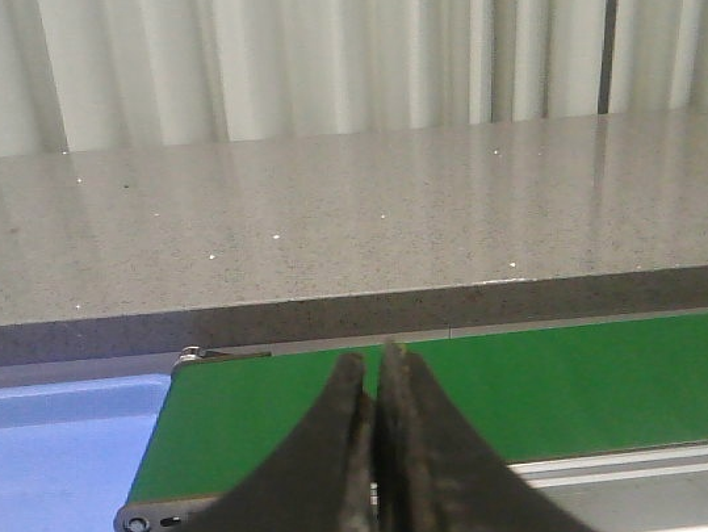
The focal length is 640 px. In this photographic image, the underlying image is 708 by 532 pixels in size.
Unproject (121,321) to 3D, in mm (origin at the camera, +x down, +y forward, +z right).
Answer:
(48, 571, -201)

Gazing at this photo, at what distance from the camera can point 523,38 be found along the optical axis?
1099 millimetres

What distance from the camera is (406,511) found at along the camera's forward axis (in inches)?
3.35

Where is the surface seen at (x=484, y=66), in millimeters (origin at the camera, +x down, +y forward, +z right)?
(-350, 1117, 228)

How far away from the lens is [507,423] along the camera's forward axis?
1.407 feet

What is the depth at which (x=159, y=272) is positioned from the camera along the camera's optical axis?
0.645m

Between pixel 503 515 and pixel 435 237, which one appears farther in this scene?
pixel 435 237

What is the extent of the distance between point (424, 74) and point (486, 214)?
1.610 feet

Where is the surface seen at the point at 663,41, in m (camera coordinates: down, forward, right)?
(-0.395, 1.110, 0.545)

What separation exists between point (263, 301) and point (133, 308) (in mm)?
114

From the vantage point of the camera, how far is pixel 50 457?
0.549 meters

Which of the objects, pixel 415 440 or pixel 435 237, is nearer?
pixel 415 440

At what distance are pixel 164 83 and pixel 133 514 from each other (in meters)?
0.865

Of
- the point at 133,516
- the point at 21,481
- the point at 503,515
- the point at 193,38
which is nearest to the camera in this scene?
the point at 503,515

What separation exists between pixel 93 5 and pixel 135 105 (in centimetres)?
16.4

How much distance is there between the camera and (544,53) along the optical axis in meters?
1.114

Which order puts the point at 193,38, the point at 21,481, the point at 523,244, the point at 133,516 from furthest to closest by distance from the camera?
the point at 193,38
the point at 523,244
the point at 21,481
the point at 133,516

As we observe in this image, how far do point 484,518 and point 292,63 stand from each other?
1.111 meters

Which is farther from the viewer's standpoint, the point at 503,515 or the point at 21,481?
the point at 21,481

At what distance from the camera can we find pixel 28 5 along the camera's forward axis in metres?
1.058

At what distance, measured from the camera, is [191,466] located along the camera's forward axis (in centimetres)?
42.2

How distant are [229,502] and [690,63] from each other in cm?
127.4

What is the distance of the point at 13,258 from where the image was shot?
2.322 feet
